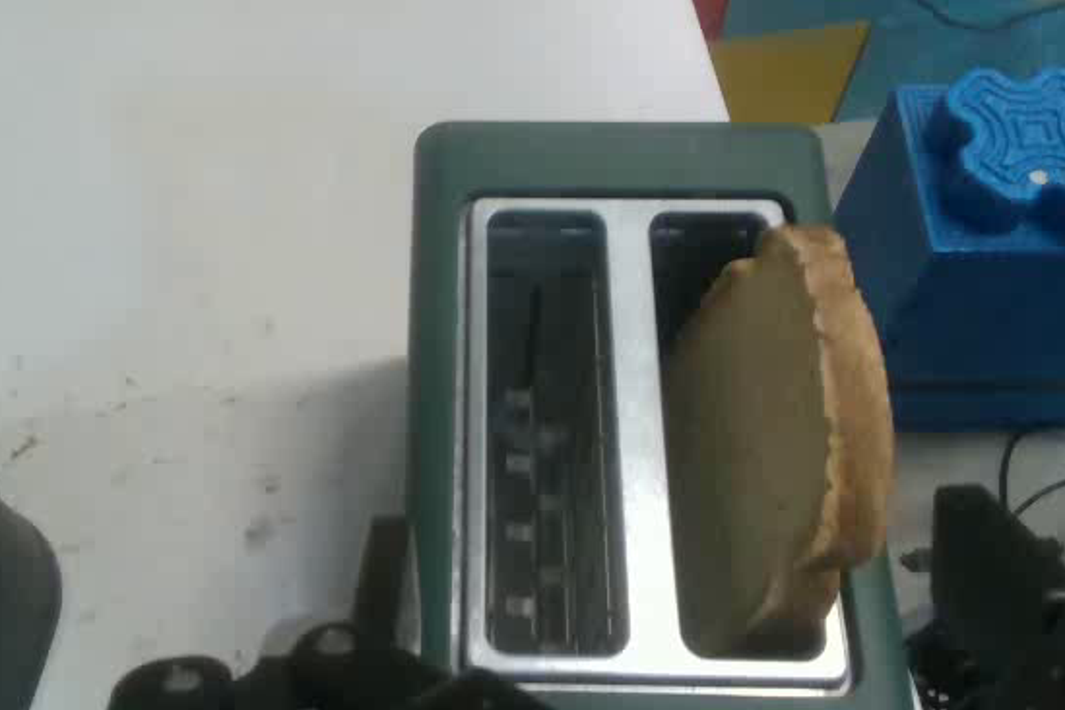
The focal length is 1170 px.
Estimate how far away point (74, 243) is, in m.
0.536
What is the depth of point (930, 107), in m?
0.893
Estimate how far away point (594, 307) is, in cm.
36.0
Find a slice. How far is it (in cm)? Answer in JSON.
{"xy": [782, 437], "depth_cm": 28.8}
